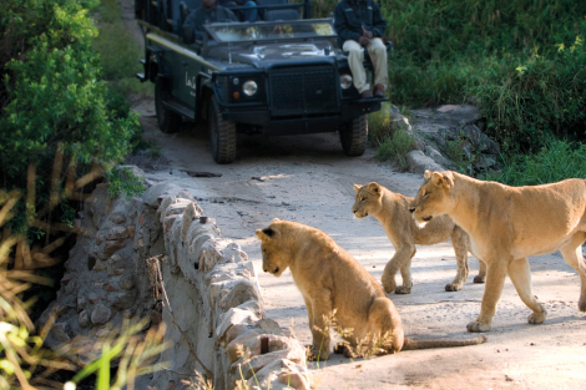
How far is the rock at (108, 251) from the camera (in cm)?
1710.9
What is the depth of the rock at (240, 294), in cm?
1010.9
